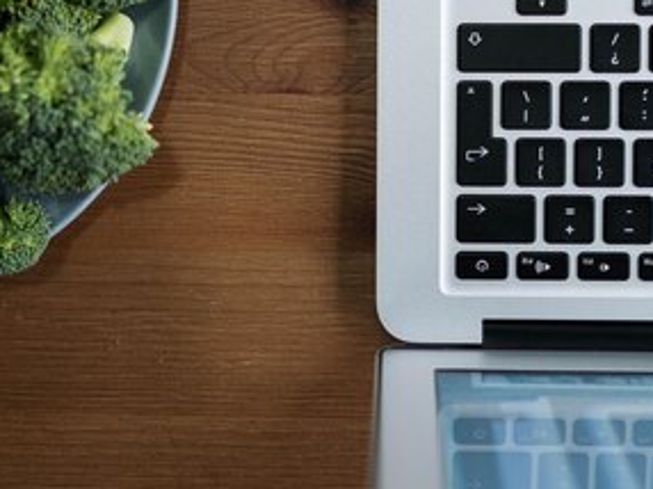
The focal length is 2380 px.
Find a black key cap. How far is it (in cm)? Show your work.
Pixel: (519, 49)
Edges: (457, 46), (578, 49)
Span in pixels = √((578 - 457)² + (49 - 46)²) = 121 px
Real span ≈ 3.9 cm
Distance from the camera = focal length · real span / span in pixels = 2380 · 3.9 / 121 = 76.7 cm
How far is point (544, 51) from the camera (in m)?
0.766
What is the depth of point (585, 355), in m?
0.776
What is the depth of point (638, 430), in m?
0.737
